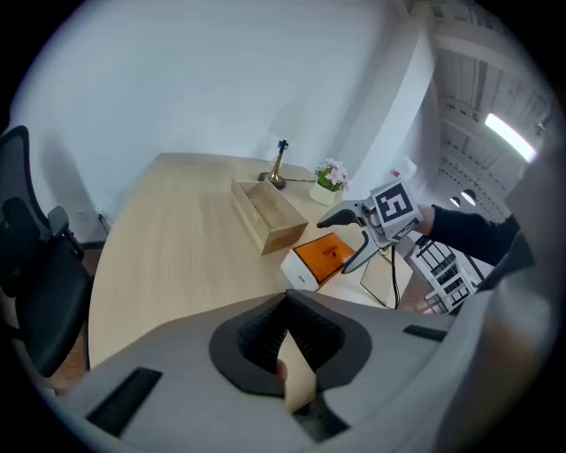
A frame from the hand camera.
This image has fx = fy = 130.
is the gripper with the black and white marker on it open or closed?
it's open
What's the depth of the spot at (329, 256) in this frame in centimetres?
I'd say 24.3 cm.
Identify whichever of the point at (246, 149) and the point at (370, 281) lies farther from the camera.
The point at (246, 149).
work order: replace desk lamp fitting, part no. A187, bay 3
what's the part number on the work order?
A187
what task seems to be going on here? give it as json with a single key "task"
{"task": "using a hand-held gripper to handle the orange and white box on the table"}
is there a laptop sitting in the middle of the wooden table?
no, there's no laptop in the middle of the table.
